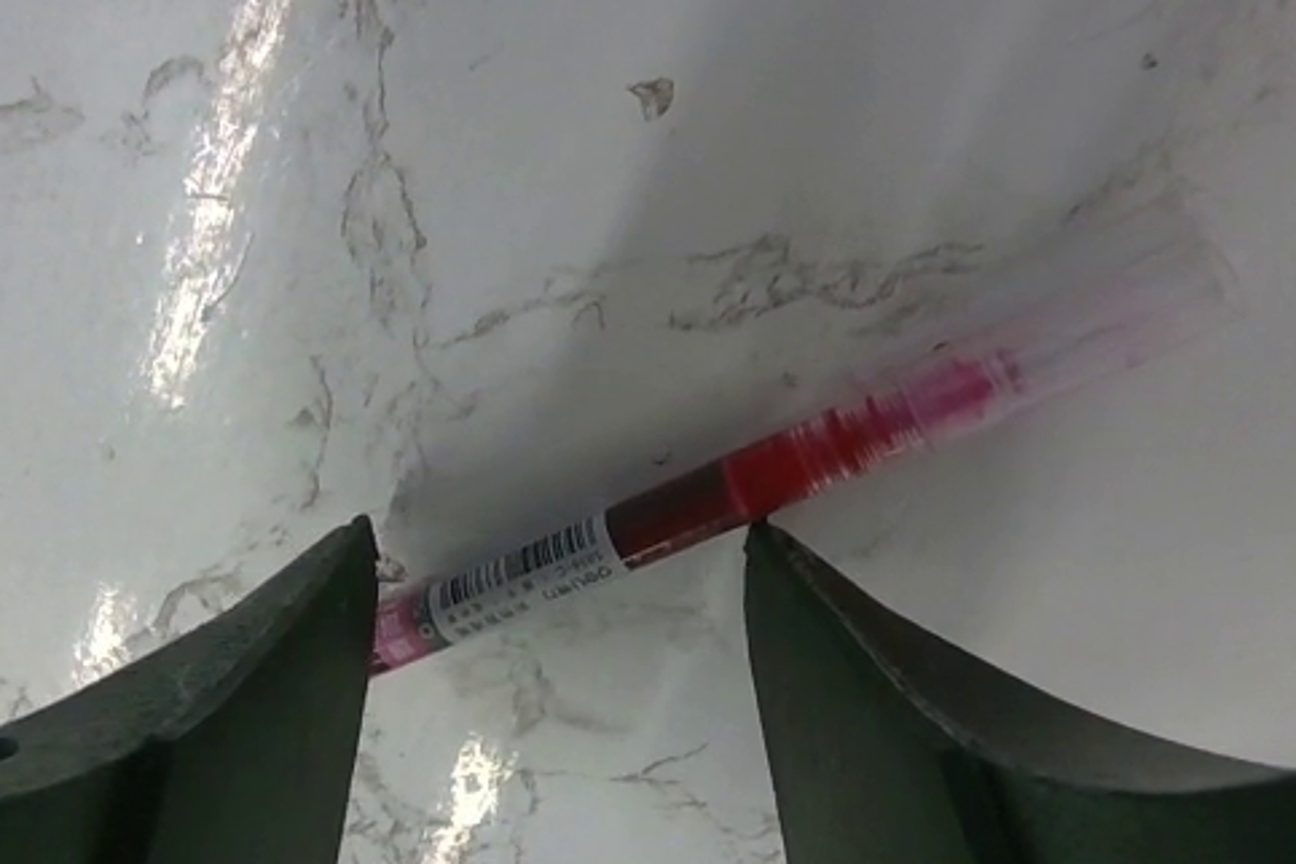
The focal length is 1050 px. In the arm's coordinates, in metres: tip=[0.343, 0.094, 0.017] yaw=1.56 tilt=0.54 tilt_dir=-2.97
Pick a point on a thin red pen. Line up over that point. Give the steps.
Thin red pen: at (739, 487)
Going straight down, the gripper lands at: (559, 548)
Gap right in the picture ≈ 0.025 m
Gap up in the picture ≈ 0.010 m
Picture right, in the arm's axes = (cos(yaw), sin(yaw)) = (cos(1.56), sin(1.56)) = (0.011, 1.000)
Picture up, in the arm's axes = (-sin(yaw), cos(yaw)) = (-1.000, 0.011)
Move = gap right × picture right + gap up × picture up = 0.025 × (0.011, 1.000) + 0.010 × (-1.000, 0.011) = (-0.010, 0.025) m
Target = tip + move = (0.343, 0.094) + (-0.010, 0.025) = (0.333, 0.119) m
Length of the move = √((-0.010)² + 0.025²) = 0.027 m
Lined up to begin with (within 0.02 m)? 0.027 ≥ 0.02, so no
